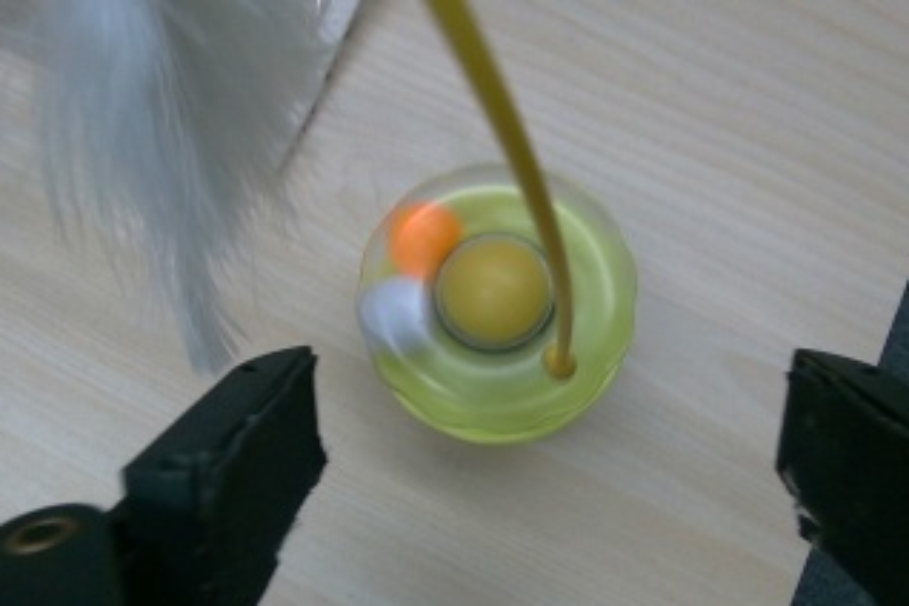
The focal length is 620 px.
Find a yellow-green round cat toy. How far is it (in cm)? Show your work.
Position in the image: (504, 304)
Edges: (358, 304), (633, 304)
Size in the image = 633 - 358 = 275 px
True size ≈ 8.3 cm
Depth = focal length · true size / size in the image = 620 · 8.3 / 275 = 18.7 cm
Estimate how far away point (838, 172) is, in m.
0.263
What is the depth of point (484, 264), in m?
0.180
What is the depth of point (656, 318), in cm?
24.6
